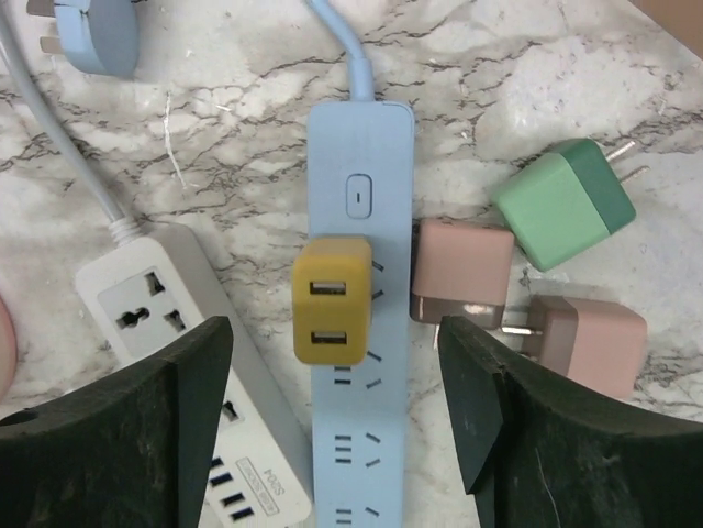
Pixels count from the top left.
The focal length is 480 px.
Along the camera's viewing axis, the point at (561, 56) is 0.205 metres out.
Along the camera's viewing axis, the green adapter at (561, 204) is 0.194 metres out.
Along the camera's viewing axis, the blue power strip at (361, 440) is 0.225 metres out.
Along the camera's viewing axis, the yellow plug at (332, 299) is 0.162 metres out.
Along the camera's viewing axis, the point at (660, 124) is 0.208 metres out.
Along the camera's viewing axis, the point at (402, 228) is 0.200 metres out.
